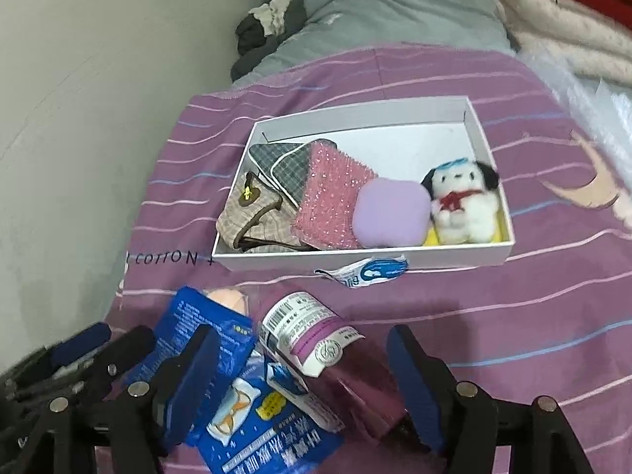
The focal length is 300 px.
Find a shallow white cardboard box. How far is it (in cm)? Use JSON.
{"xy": [450, 257], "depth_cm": 21.4}
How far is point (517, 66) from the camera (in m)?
0.293
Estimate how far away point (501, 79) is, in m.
0.280
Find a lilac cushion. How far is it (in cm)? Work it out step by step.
Location: (390, 214)
Edges: (353, 212), (430, 212)
Span in the image = 430 - 353 = 77 px
Real span ~ 6.2 cm
Depth = focal length * real span / span in the image = 300 * 6.2 / 77 = 24.2 cm
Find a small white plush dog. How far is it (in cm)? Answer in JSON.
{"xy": [462, 208], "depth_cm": 19.7}
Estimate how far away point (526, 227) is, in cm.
21.4
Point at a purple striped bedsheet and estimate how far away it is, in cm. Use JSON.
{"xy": [514, 338], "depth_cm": 17.6}
